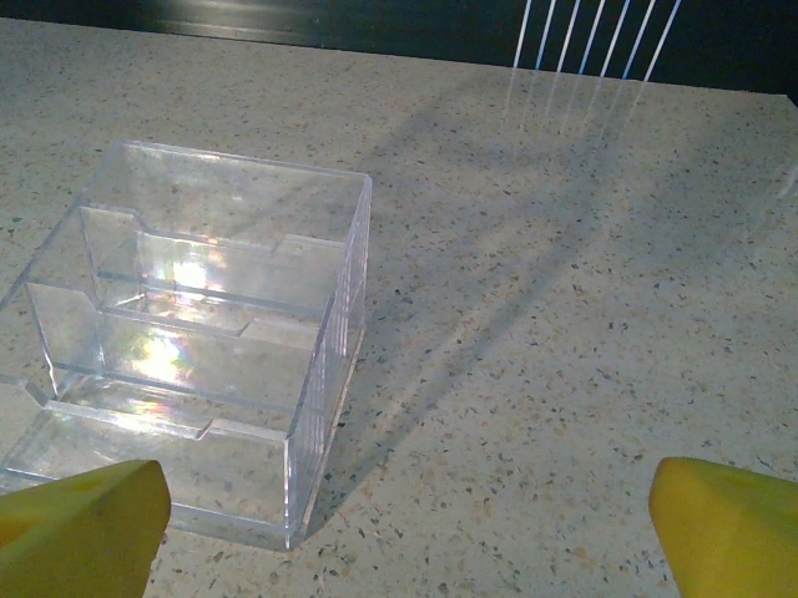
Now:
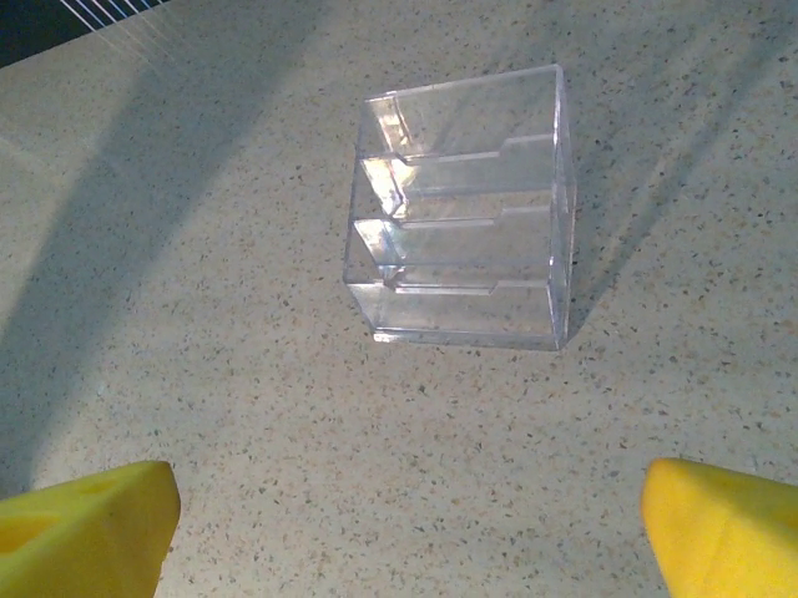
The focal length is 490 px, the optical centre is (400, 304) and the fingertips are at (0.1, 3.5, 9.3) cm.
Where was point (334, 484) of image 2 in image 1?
out of view
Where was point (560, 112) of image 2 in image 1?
[358, 225]
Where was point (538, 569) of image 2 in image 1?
out of view
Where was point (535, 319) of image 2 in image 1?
[267, 496]
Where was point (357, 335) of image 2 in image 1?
out of view
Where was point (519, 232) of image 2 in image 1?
[276, 363]
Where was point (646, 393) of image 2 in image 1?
out of view
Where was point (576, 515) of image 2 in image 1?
out of view
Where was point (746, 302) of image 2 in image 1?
[536, 515]
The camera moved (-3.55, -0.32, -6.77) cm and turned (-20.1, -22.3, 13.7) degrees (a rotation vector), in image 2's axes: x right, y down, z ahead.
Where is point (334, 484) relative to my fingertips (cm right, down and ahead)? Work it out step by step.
Match in image 1: out of view, so can't triangulate
Estimated depth ≈ 26.1 cm
Right of the camera = (x - centre x) × depth / focal length = (334 - 400) × 26.1 / 490 = -3.5 cm
Down from the camera = (y - centre y) × depth / focal length = (484 - 304) × 26.1 / 490 = 9.6 cm
From the fingertips = (right, down, depth) - fingertips = (-3.5, 9.6, 26.1) - (0.1, 3.5, 9.3) = (-3.6, 6.1, 16.8) cm
If I closed now, would that point be between the fingertips? no
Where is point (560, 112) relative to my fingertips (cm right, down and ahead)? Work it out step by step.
Match in image 1: (358, 225)
Lens distortion: small
Without the rotation = (358, 225) rotated by (20.1, 22.3, -13.7) degrees = (516, 12)
Disparity in y = 12 - 112 = -100 px
Pixels from centre = 12 - 304 = -292 px
Depth = (focal length × move down - pixels from centre × move ahead) / disparity = (490 × (-0.32) - (-292) × (-6.77)) / (-100) = (-156.8 - 1976.84) / (-100) = -2133.64 / (-100) = 21.3 cm
Right of the camera = (x - centre x) × depth / focal length = (560 - 400) × 21.3 / 490 = 7.0 cm
Down from the camera = (y - centre y) × depth / focal length = (112 - 304) × 21.3 / 490 = -8.3 cm
From the fingertips = (right, down, depth) - fingertips = (7.0, -8.3, 21.3) - (0.1, 3.5, 9.3) = (6.9, -11.8, 12.0) cm
If I closed now, would that point be between the fingertips? no
